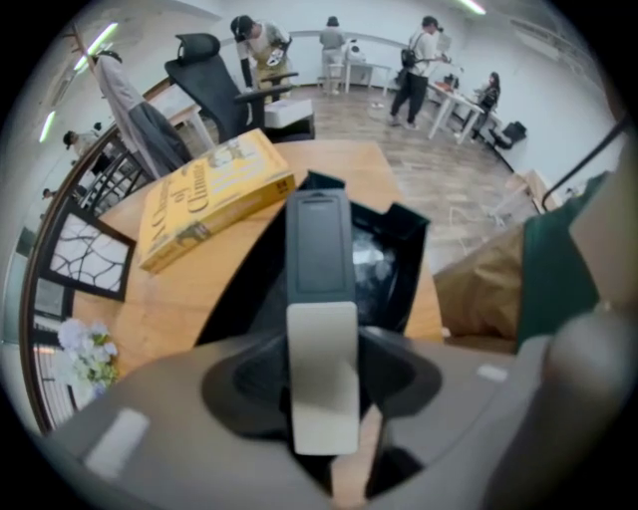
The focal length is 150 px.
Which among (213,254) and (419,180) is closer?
(213,254)

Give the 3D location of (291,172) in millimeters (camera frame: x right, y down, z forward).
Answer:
(-35, -97, 162)

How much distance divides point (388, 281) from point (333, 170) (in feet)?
0.556

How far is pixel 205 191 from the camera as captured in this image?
0.508 ft

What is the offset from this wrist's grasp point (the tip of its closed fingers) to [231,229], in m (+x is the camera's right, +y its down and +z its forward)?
(-0.118, -0.085, 0.059)

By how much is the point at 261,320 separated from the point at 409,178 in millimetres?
1563

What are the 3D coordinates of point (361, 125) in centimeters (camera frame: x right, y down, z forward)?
(50.4, -163.5, 149.8)

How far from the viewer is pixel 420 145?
1412mm

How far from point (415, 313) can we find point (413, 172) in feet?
5.209

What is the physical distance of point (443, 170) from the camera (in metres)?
1.266

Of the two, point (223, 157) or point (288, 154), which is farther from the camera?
point (288, 154)

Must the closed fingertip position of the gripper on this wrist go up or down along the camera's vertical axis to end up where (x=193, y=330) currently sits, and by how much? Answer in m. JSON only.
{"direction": "down", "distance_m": 0.030}

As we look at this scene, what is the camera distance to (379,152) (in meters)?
0.223

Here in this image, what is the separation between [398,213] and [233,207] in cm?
17.7

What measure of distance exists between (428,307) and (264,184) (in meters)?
0.229

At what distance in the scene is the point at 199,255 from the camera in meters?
0.157

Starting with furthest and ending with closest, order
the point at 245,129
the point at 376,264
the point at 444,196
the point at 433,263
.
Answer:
the point at 444,196 → the point at 433,263 → the point at 245,129 → the point at 376,264

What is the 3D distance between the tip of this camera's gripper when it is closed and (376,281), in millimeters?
65

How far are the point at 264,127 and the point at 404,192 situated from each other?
1117 millimetres

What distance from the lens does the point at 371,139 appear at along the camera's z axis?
137.7 centimetres

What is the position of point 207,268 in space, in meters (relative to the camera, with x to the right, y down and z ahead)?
(-0.132, 0.015, 0.151)

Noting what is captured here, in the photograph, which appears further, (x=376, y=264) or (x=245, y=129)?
(x=245, y=129)

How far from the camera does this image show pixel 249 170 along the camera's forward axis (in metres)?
0.164

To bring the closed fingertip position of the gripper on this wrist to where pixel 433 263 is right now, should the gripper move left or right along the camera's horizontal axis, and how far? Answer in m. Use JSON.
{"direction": "right", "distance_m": 0.780}

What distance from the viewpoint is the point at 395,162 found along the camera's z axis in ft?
4.102

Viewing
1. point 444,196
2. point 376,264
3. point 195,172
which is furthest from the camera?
point 444,196

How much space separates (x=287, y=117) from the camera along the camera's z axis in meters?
0.523
